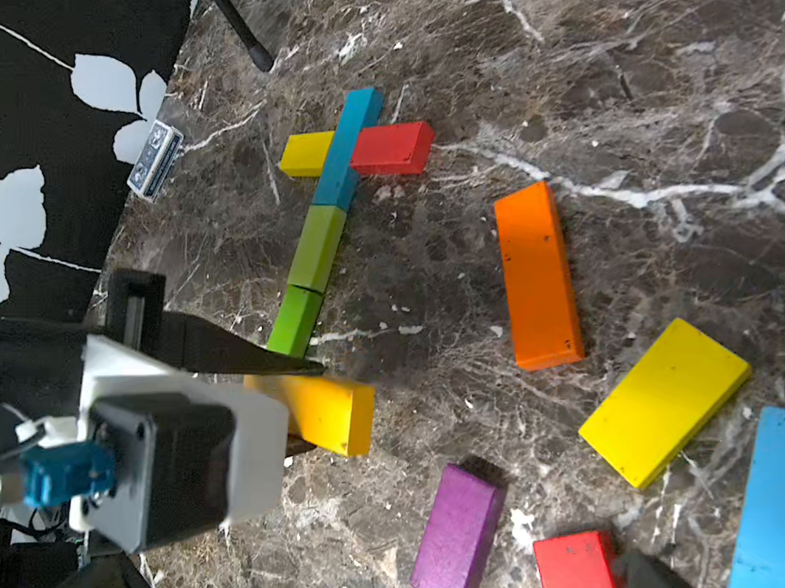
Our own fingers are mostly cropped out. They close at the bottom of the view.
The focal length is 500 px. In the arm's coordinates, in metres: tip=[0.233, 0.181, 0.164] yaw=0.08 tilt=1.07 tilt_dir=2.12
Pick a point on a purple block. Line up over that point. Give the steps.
Purple block: at (466, 511)
Spot straight below the gripper: (599, 568)
Gap right in the picture ≈ -0.057 m
Gap up in the picture ≈ 0.021 m
Picture right, in the arm's axes = (cos(yaw), sin(yaw)) = (cos(0.08), sin(0.08)) = (0.997, 0.080)
Picture up, in the arm's axes = (-sin(yaw), cos(yaw)) = (-0.080, 0.997)
Move = gap right × picture right + gap up × picture up = -0.057 × (0.997, 0.080) + 0.021 × (-0.080, 0.997) = (-0.059, 0.016) m
Goal = tip + move = (0.233, 0.181) + (-0.059, 0.016) = (0.174, 0.197) m
Length of the move = √((-0.059)² + 0.016²) = 0.061 m
Lined up before the move (within 0.02 m)? 0.061 ≥ 0.02, so no
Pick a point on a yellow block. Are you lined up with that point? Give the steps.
Yellow block: at (687, 372)
Spot straight below the gripper: (599, 568)
Gap right in the picture ≈ 0.046 m
Gap up in the picture ≈ 0.065 m
Picture right, in the arm's axes = (cos(yaw), sin(yaw)) = (cos(0.08), sin(0.08)) = (0.997, 0.080)
Picture up, in the arm's axes = (-sin(yaw), cos(yaw)) = (-0.080, 0.997)
Move = gap right × picture right + gap up × picture up = 0.046 × (0.997, 0.080) + 0.065 × (-0.080, 0.997) = (0.041, 0.068) m
Goal = tip + move = (0.233, 0.181) + (0.041, 0.068) = (0.274, 0.249) m
Length of the move = √(0.041² + 0.068²) = 0.079 m
Lined up (within 0.02 m)? 0.079 ≥ 0.02, so no
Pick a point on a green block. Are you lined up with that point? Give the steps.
Green block: at (323, 228)
Spot straight below the gripper: (599, 568)
Gap right in the picture ≈ -0.156 m
Gap up in the picture ≈ 0.206 m
Picture right, in the arm's axes = (cos(yaw), sin(yaw)) = (cos(0.08), sin(0.08)) = (0.997, 0.080)
Picture up, in the arm's axes = (-sin(yaw), cos(yaw)) = (-0.080, 0.997)
Move = gap right × picture right + gap up × picture up = -0.156 × (0.997, 0.080) + 0.206 × (-0.080, 0.997) = (-0.172, 0.193) m
Goal = tip + move = (0.233, 0.181) + (-0.172, 0.193) = (0.061, 0.374) m
Length of the move = √((-0.172)² + 0.193²) = 0.259 m
Lined up (within 0.02 m)? 0.259 ≥ 0.02, so no
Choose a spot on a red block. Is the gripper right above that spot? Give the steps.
Red block: at (392, 148)
Spot straight below the gripper: (599, 568)
Gap right in the picture ≈ -0.090 m
Gap up in the picture ≈ 0.239 m
Picture right, in the arm's axes = (cos(yaw), sin(yaw)) = (cos(0.08), sin(0.08)) = (0.997, 0.080)
Picture up, in the arm's axes = (-sin(yaw), cos(yaw)) = (-0.080, 0.997)
Move = gap right × picture right + gap up × picture up = -0.090 × (0.997, 0.080) + 0.239 × (-0.080, 0.997) = (-0.109, 0.231) m
Goal = tip + move = (0.233, 0.181) + (-0.109, 0.231) = (0.124, 0.412) m
Length of the move = √((-0.109)² + 0.231²) = 0.255 m
Lined up (within 0.02 m)? 0.255 ≥ 0.02, so no
